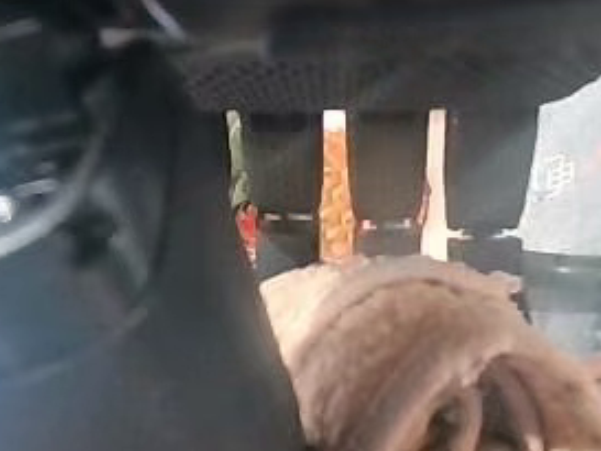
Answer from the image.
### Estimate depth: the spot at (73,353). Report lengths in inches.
I'd say 2.2 in.

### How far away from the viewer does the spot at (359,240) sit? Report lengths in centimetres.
That's 13.9 cm.

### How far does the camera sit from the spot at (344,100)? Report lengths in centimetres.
The camera is 7.2 cm from the spot at (344,100).

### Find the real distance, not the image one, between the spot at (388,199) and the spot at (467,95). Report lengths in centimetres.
Straight line: 6.2 cm.

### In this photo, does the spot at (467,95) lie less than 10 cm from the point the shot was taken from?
yes

